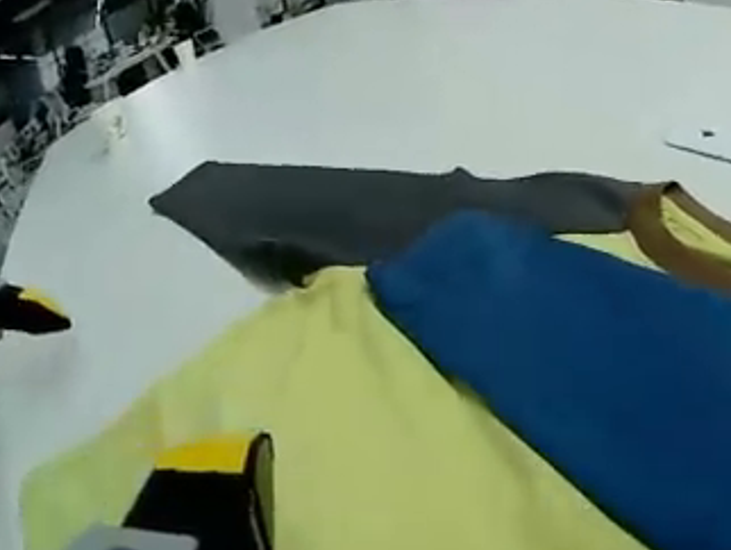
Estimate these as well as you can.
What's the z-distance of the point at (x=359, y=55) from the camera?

Roughly 72.4 cm from the viewpoint.

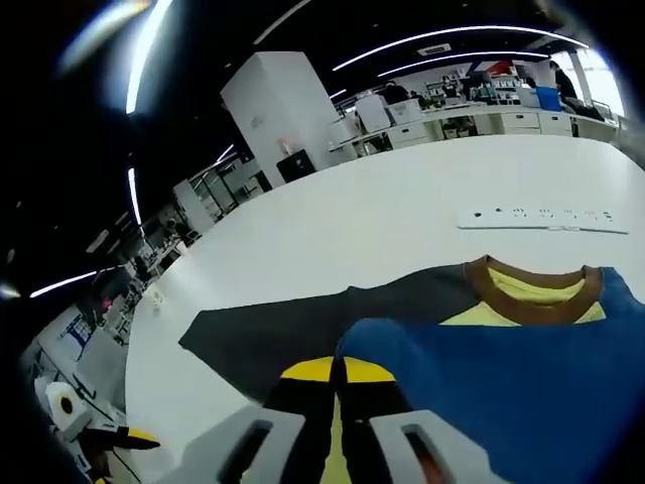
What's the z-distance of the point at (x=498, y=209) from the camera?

Roughly 21.9 cm from the viewpoint.

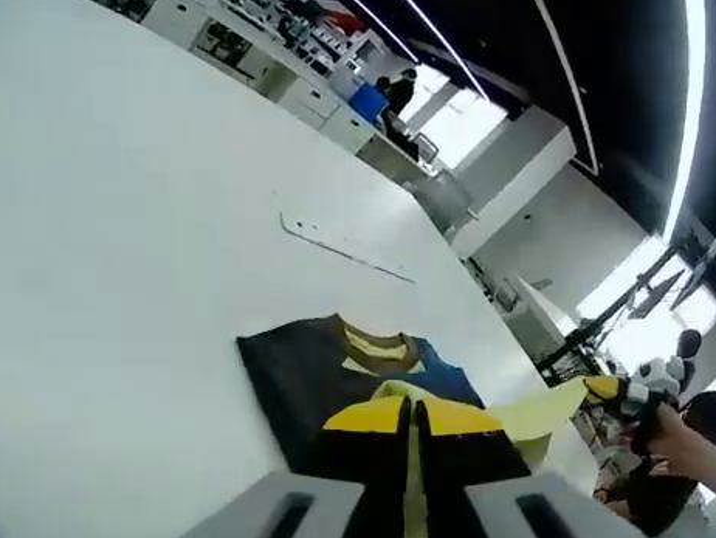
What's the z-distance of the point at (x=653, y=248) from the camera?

Roughly 332.2 cm from the viewpoint.

